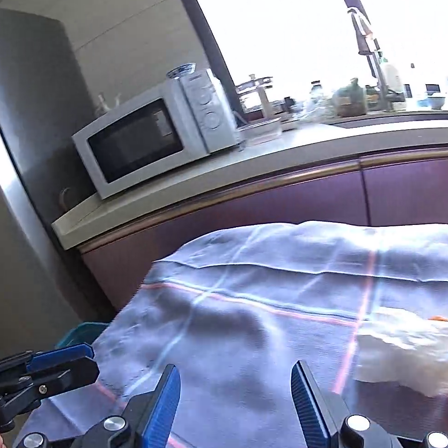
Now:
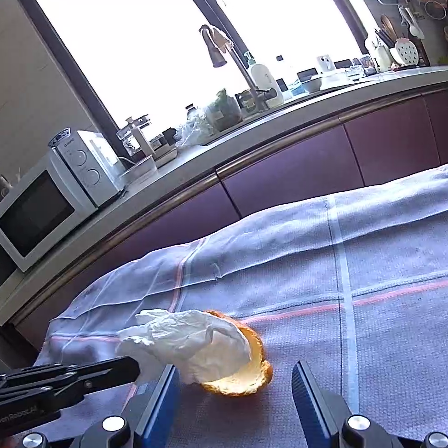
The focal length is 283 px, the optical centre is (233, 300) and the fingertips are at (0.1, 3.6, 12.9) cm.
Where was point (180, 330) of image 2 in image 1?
[442, 342]
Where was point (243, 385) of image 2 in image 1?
out of view
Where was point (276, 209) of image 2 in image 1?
out of view
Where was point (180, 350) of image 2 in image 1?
[439, 363]
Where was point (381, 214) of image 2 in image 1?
out of view
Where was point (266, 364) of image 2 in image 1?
out of view
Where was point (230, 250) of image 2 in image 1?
[430, 256]
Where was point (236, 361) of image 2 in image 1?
out of view
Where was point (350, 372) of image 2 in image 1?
out of view
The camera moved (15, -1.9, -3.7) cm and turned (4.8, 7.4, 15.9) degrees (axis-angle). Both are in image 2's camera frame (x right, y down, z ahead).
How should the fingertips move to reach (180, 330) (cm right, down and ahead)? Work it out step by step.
Same point in image 1: (442, 342)
Lens distortion: too large to triangulate
Depth by eye ~ 17.4 cm
Right of the camera = (x - centre x) * depth / focal length = (180 - 233) * 17.4 / 283 = -3.3 cm
Down from the camera = (y - centre y) * depth / focal length = (330 - 300) * 17.4 / 283 = 1.8 cm
Offset = (right, down, depth) - fingertips = (-3.3, 1.8, 17.4) - (0.1, 3.6, 12.9) = (-3.4, -1.8, 4.5) cm
Between the fingers? no
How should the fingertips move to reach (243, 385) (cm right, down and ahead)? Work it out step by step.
Same point in image 1: out of view, so can't triangulate
Depth by eye ~ 15.5 cm
Right of the camera ~ 0.6 cm
Down from the camera ~ 4.8 cm
Offset = (right, down, depth) - fingertips = (0.6, 4.8, 15.5) - (0.1, 3.6, 12.9) = (0.5, 1.2, 2.6) cm
Between the fingers? no
